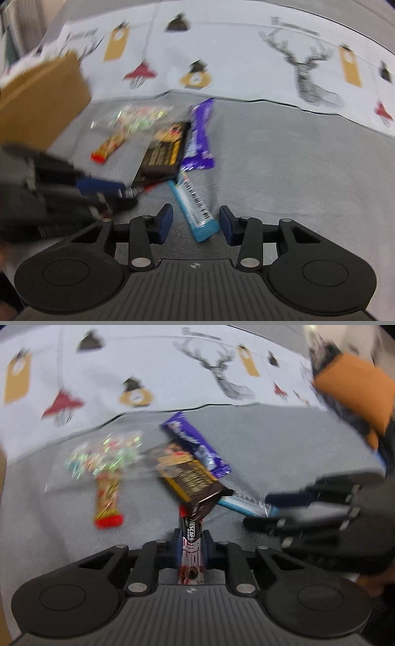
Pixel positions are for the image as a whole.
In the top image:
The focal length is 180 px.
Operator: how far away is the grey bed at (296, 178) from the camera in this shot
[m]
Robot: 0.192 m
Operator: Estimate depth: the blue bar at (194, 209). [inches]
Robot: 6.7 in
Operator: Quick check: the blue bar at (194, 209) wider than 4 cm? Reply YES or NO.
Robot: NO
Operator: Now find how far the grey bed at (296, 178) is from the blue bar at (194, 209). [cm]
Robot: 12.3 cm
